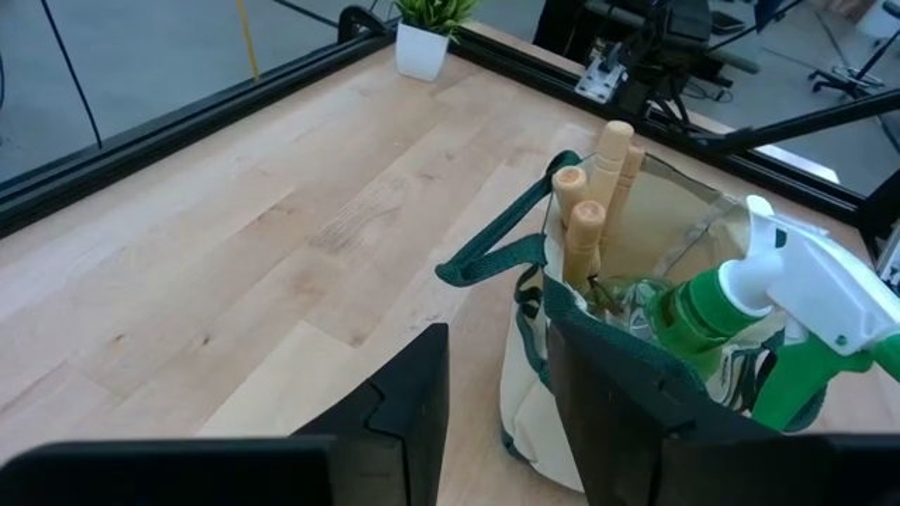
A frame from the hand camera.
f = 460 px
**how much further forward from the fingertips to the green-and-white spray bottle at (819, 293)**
2.2in

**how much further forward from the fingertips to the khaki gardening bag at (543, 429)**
3.9in

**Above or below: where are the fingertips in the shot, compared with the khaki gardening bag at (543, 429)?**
above

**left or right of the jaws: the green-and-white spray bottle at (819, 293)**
right

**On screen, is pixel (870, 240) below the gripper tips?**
no

